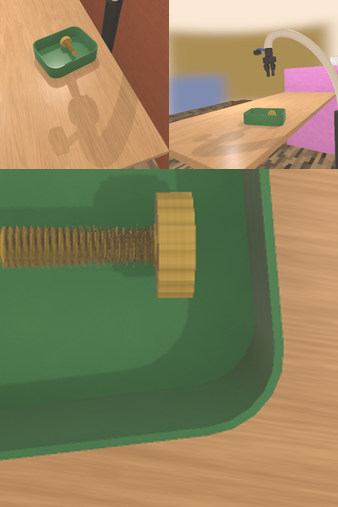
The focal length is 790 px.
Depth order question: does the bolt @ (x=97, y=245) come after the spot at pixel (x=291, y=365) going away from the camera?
no

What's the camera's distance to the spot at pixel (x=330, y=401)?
roughly 414 mm

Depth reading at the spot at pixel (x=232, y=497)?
roughly 426 mm

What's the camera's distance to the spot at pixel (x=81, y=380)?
roughly 400 mm

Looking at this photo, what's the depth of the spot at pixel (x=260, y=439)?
roughly 417 mm

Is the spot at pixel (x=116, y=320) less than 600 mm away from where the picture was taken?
yes

